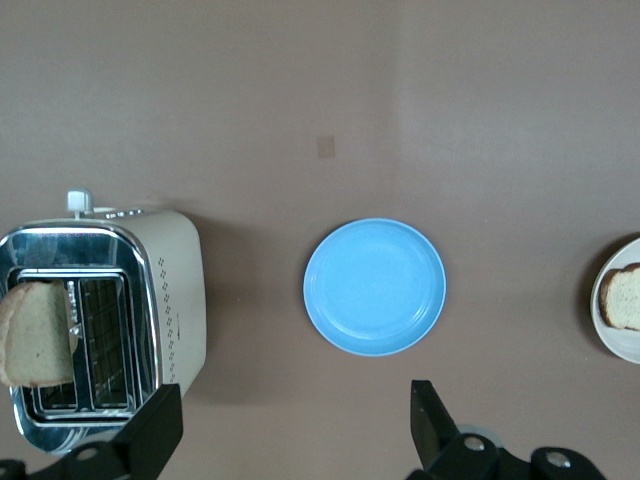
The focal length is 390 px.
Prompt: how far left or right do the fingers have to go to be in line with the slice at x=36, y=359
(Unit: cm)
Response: Left by 26.1 cm

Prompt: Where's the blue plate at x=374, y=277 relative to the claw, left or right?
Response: Right

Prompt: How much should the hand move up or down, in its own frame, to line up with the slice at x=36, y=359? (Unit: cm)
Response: Down by 6.4 cm

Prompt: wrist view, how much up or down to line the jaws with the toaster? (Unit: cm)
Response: Up by 2.5 cm

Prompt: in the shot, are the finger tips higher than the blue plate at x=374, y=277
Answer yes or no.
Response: No

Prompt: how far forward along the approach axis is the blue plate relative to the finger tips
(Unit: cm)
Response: ~38.9 cm

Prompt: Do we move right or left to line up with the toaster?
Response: Left

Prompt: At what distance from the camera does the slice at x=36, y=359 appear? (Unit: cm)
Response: ~36.3 cm

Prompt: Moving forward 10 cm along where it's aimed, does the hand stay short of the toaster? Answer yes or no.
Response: Yes

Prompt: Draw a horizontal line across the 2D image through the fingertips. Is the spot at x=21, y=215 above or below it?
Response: Above

